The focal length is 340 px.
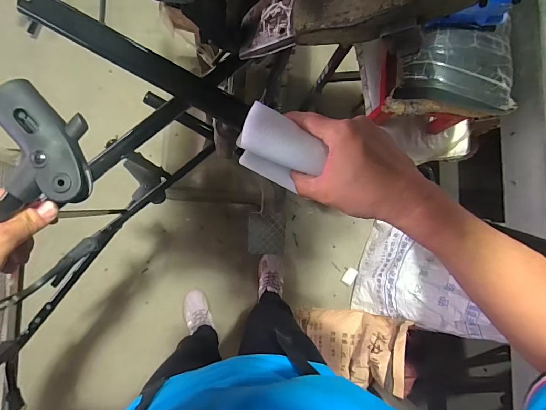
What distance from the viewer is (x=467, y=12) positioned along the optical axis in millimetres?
580

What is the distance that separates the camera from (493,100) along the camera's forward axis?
0.600m

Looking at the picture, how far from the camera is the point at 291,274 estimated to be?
1405 millimetres

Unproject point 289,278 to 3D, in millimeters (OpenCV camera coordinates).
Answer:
(68, 301, 1399)

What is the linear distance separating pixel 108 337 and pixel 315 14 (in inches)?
54.21

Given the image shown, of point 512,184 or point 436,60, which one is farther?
point 512,184

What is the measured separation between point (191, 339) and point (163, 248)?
0.566 meters

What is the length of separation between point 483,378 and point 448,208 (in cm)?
179.2

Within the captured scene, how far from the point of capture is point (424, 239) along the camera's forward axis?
26.9cm

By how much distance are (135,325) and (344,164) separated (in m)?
1.256

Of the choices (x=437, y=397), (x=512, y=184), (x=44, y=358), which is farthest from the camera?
(x=437, y=397)

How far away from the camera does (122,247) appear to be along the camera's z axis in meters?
1.271

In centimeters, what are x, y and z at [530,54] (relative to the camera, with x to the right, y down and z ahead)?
(47.3, -27.6, 63.0)

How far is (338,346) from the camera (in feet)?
4.183

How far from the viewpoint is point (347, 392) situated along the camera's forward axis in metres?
0.309

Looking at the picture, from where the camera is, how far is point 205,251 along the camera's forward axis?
1.342m

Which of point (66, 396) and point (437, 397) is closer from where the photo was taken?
point (66, 396)

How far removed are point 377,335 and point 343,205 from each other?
1.058 metres

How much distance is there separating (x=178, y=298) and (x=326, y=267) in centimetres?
60.6

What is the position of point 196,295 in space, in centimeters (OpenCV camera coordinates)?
(-28.7, 33.8, 127.8)

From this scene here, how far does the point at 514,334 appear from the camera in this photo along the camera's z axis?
0.282 meters

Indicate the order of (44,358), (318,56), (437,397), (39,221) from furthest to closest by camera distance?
1. (437,397)
2. (318,56)
3. (44,358)
4. (39,221)

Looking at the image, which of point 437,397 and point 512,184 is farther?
point 437,397
